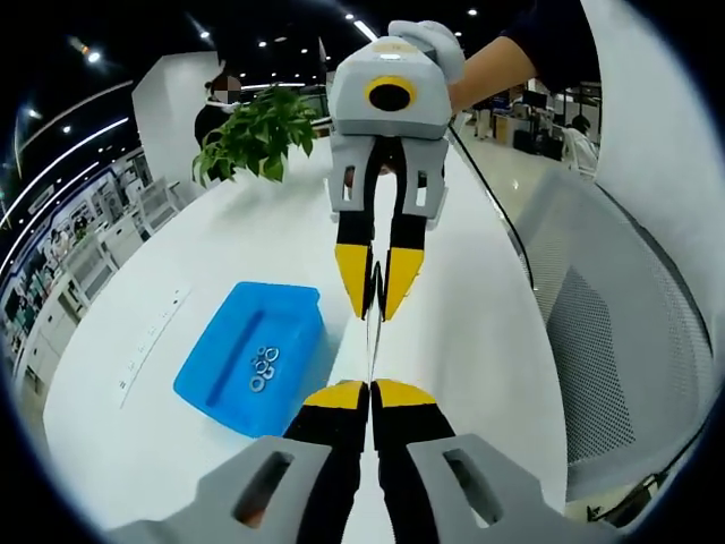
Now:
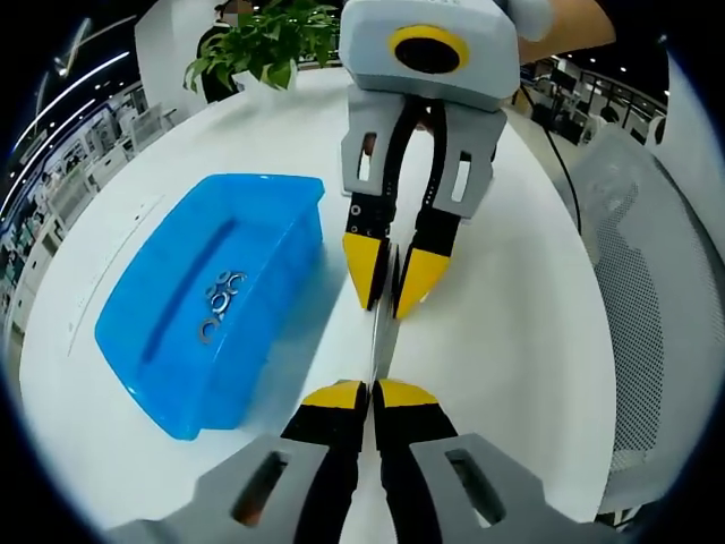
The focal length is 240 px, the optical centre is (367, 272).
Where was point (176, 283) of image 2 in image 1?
[228, 355]
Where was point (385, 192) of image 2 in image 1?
moved
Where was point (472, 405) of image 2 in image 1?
hidden
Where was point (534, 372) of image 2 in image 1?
[468, 391]
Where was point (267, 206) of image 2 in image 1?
[285, 303]
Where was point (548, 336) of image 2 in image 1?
[482, 366]
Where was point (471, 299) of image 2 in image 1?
[420, 350]
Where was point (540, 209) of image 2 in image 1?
[489, 266]
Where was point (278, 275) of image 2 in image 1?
[299, 349]
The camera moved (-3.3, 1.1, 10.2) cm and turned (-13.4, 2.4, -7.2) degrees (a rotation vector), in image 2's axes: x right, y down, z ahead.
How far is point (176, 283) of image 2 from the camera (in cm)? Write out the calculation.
Same point in image 1: (228, 355)
Lens distortion: too large to triangulate
Estimated depth ≈ 14.8 cm
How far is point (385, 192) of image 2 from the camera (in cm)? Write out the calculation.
Same point in image 1: it moved, so can't triangulate
Estimated depth ≈ 11.6 cm
